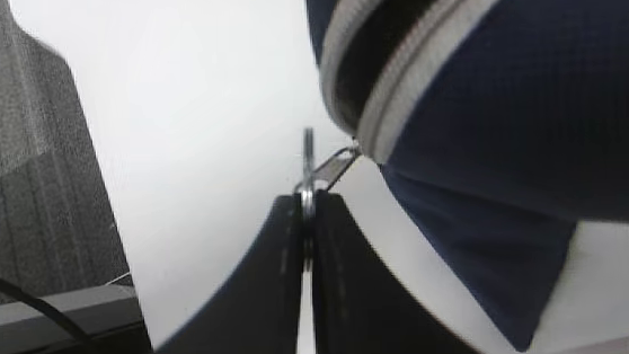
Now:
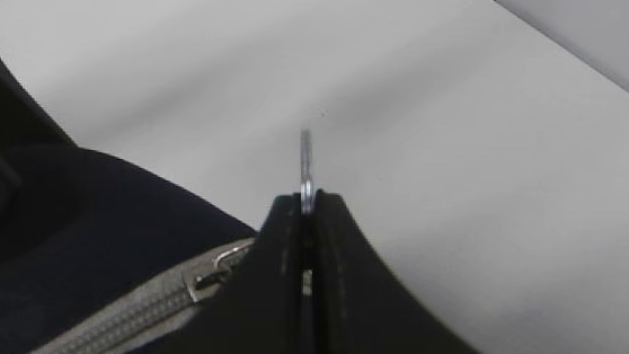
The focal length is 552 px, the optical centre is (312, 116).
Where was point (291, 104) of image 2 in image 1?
out of view
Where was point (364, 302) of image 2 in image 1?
on the gripper
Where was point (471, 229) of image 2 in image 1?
out of view
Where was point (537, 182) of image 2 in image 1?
out of view
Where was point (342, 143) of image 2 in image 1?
out of view
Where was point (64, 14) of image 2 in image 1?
out of view
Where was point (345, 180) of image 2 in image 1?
out of view
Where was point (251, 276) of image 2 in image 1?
on the gripper
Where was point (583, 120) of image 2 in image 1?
out of view
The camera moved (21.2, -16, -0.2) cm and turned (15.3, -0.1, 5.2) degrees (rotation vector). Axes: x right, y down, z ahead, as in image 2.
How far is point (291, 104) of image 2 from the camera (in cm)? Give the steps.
Same point in image 1: out of view, so can't triangulate
Depth by eye ≈ 45.2 cm
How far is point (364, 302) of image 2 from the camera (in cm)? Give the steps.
Same point in image 1: it moves with the camera, so can't triangulate
Depth by eye ≈ 7.8 cm
